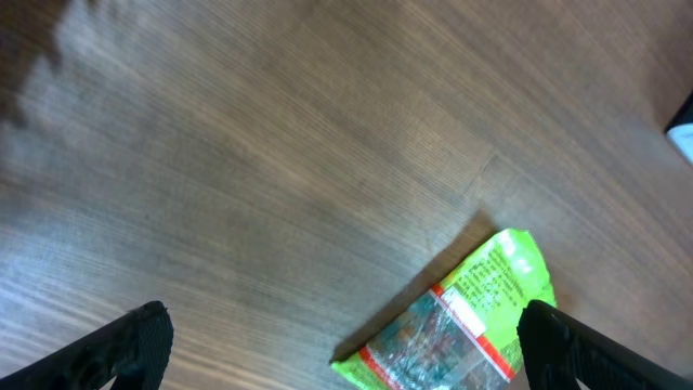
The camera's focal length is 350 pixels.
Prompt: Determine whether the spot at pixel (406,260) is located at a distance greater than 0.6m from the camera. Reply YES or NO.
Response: NO

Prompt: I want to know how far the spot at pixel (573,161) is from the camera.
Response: ~0.288m

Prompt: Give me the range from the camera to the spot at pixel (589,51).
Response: ~0.265m

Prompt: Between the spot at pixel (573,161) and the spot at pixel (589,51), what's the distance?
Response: ~0.085m

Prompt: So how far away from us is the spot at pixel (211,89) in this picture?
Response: ~0.200m

